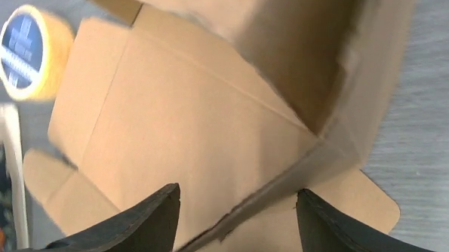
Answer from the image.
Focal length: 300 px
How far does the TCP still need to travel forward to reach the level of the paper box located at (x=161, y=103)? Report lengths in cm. 15.2
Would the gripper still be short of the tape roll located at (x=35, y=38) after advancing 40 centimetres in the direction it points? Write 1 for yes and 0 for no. 0
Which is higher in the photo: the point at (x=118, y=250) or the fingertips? the fingertips
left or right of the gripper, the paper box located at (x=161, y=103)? left
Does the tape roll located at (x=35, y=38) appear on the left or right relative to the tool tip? left
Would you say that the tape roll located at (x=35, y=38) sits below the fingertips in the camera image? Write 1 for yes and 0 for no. 0
